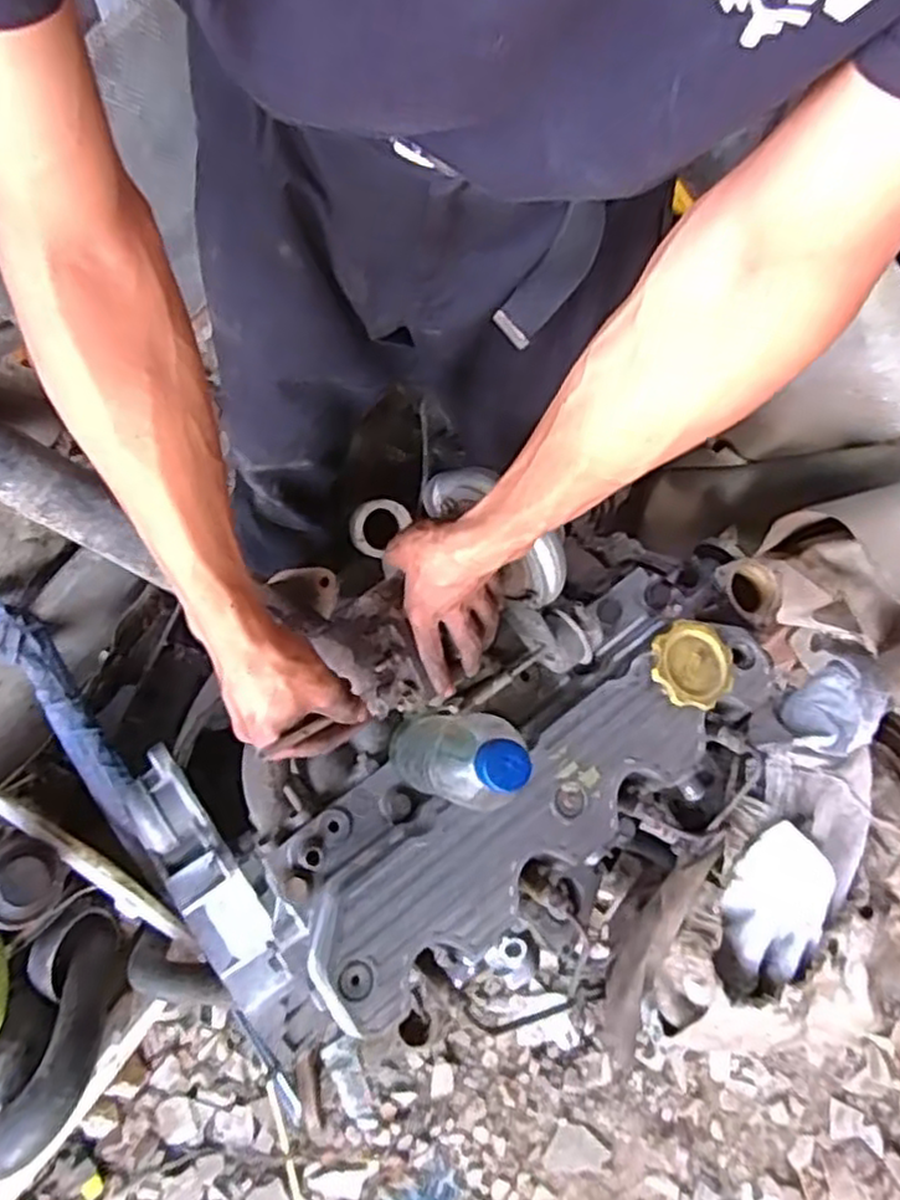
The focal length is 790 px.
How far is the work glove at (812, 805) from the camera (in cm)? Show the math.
Edge pixels: (847, 655), (763, 990)
Physical size ≈ 32.0 cm
Size in pixels = sqrt((847 - 763)^2 + (990 - 655)^2) = 345 px
Distance = focal length * physical size / size in pixels = 790 * 32.0 / 345 = 73.3 cm
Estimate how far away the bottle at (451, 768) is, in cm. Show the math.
Edge pixels: (389, 761), (532, 761)
Physical size ≈ 10.6 cm
Size in pixels = 532 - 389 = 143 px
Distance = focal length * physical size / size in pixels = 790 * 10.6 / 143 = 58.6 cm
